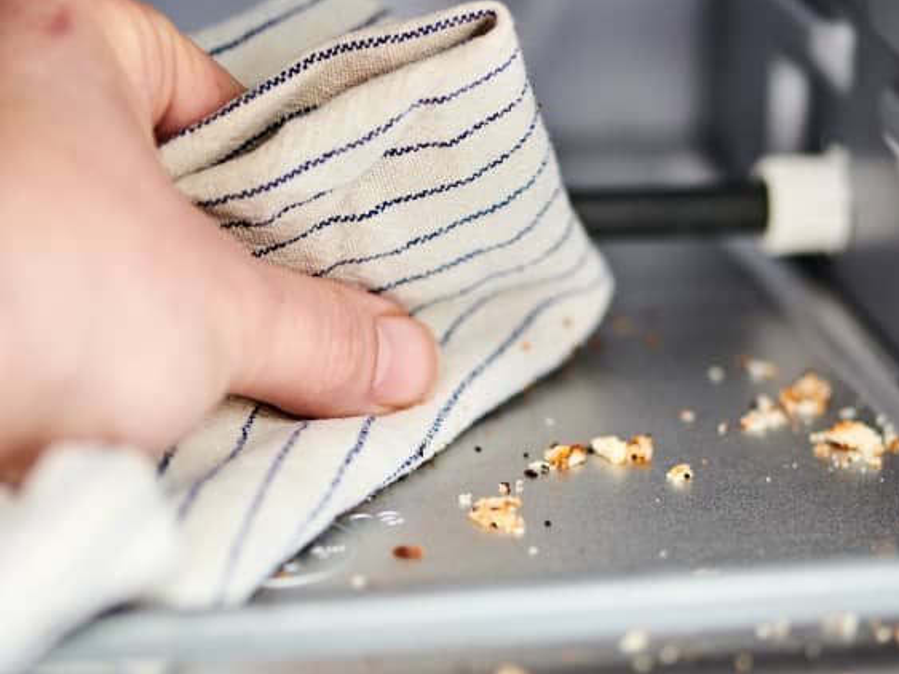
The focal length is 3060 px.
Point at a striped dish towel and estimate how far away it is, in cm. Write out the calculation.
Pixel: (372, 219)
Edge pixels: (248, 593), (439, 13)
Span in the image = √((439 - 248)² + (593 - 13)²) = 611 px
True span ≈ 17.2 cm
Distance from the camera = focal length · true span / span in the image = 3060 · 17.2 / 611 = 86.1 cm
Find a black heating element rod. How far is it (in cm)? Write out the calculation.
Pixel: (674, 210)
Edge pixels: (577, 211), (768, 208)
Span in the image = √((768 - 577)² + (211 - 208)²) = 191 px
True span ≈ 6.1 cm
Distance from the camera = focal length · true span / span in the image = 3060 · 6.1 / 191 = 97.7 cm
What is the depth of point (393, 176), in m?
0.865
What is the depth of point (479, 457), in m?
0.877
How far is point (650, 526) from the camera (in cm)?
83.9
